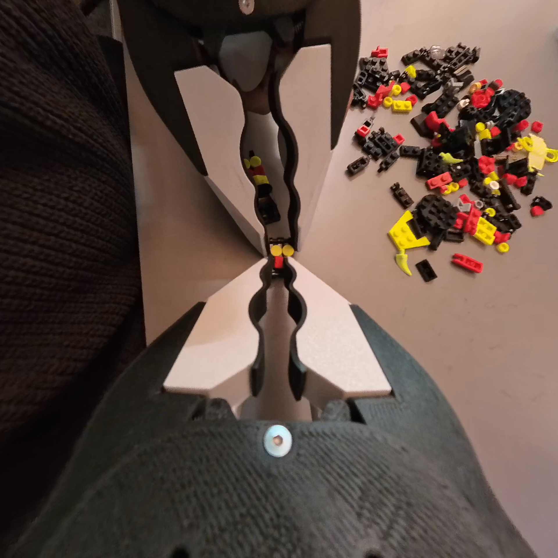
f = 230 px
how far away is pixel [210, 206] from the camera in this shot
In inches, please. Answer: Approximately 6.6 in.
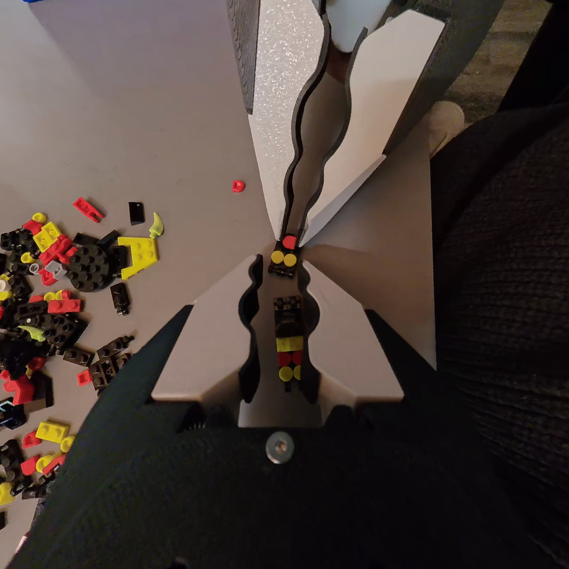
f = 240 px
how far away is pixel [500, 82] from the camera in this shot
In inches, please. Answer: Approximately 40.3 in.
